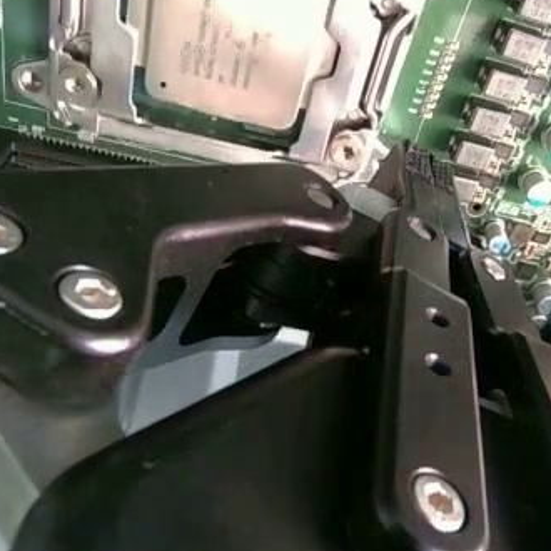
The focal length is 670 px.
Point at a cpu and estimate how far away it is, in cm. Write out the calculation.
Location: (236, 17)
Edges: (153, 5), (325, 51)
Span in the image = √((325 − 153)² + (51 − 5)²) = 178 px
Real span ≈ 4.1 cm
Distance = focal length × real span ÷ span in the image = 670 × 4.1 ÷ 178 = 15.4 cm
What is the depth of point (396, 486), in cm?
6.7
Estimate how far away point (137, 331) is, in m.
0.074
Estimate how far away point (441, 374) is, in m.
0.092
